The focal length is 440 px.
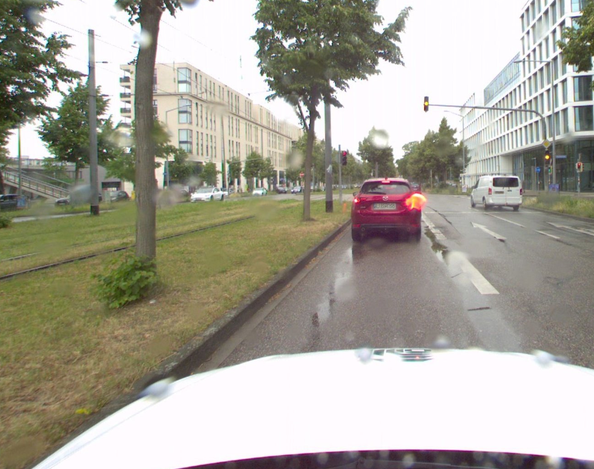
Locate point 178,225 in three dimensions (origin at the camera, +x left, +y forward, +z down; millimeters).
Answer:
(4044, 17364, -413)

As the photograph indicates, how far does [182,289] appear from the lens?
243 inches

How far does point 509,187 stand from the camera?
20.8 m

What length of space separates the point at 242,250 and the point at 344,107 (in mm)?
9243

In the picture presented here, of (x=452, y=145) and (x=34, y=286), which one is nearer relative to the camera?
(x=34, y=286)

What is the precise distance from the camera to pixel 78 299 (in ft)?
21.3

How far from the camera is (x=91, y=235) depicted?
14.6 meters

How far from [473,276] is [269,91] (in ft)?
43.0

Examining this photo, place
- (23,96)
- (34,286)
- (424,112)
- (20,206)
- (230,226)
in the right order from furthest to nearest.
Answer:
1. (20,206)
2. (424,112)
3. (23,96)
4. (230,226)
5. (34,286)

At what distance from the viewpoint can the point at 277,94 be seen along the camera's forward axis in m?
14.6

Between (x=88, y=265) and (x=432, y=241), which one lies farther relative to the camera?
(x=432, y=241)

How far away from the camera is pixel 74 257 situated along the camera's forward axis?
10.2 meters

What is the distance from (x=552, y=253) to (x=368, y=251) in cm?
396

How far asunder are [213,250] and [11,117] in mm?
11454

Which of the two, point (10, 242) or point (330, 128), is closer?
point (10, 242)

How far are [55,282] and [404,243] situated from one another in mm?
7016

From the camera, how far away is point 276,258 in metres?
8.22

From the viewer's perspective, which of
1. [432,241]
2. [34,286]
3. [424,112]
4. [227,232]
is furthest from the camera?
[424,112]

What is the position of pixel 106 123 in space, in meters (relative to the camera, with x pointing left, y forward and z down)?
(15.34, 40.47, -9.40)

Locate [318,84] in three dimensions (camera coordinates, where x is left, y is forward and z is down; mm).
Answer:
(-727, 13151, -4500)

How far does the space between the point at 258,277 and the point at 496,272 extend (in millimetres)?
3853

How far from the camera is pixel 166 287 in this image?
610 centimetres

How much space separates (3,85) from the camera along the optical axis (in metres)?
18.0
